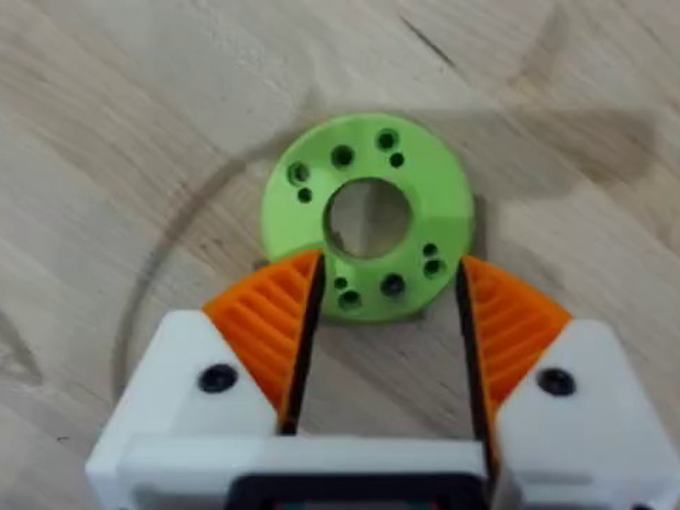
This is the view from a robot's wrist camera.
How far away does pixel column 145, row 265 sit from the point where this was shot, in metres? Pixel column 145, row 265 appears at a camera distance of 0.238 metres.
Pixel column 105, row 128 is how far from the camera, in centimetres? From the lens, pixel column 105, row 128 is about 22.8 centimetres away.
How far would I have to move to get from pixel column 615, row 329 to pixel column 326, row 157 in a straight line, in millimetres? The direct distance between pixel column 615, row 329 and pixel column 326, row 157 works out to 156 millimetres.
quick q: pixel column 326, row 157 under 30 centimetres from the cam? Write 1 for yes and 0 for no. 1
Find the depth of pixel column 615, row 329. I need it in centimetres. From the viewpoint of this photo, pixel column 615, row 329 is 23.6 centimetres away.
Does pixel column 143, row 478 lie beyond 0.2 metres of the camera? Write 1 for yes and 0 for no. 0
